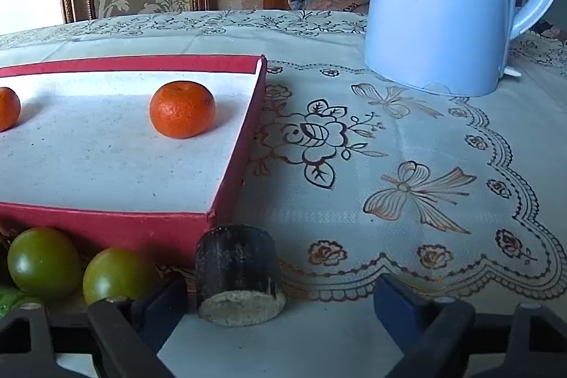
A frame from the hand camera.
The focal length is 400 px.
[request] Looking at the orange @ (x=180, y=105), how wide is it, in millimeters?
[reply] 45
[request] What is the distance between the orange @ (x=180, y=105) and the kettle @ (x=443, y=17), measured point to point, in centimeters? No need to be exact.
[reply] 24
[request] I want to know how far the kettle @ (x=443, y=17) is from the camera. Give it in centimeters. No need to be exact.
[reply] 31
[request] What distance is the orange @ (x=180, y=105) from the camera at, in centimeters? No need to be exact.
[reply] 25
